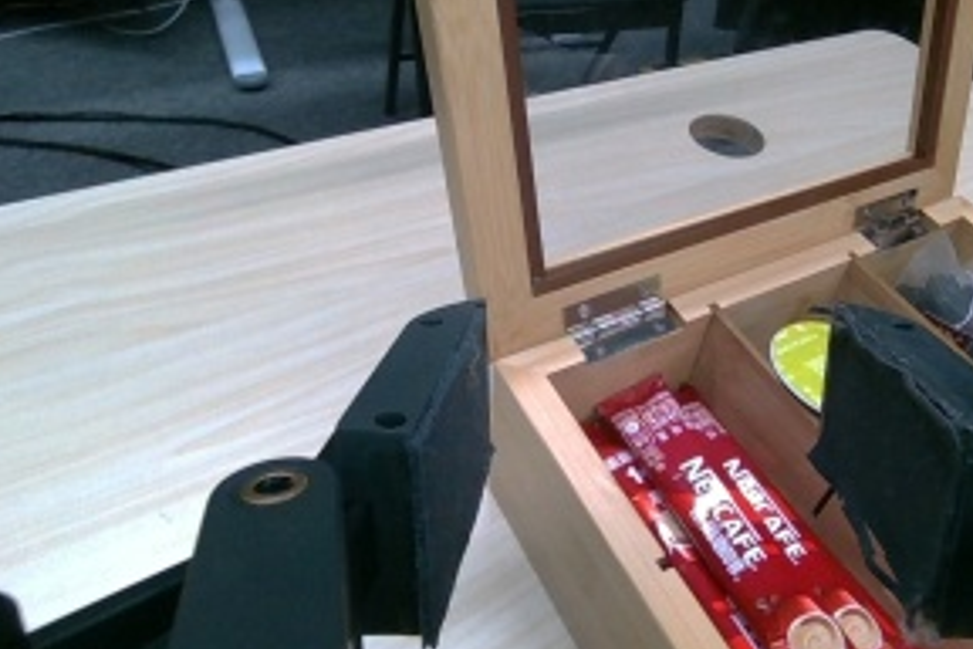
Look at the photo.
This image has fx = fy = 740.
- the hinge @ (619,319) measured width: 0.8 inches
- true distance the box @ (775,251) to the hinge @ (619,319): 2.8 inches
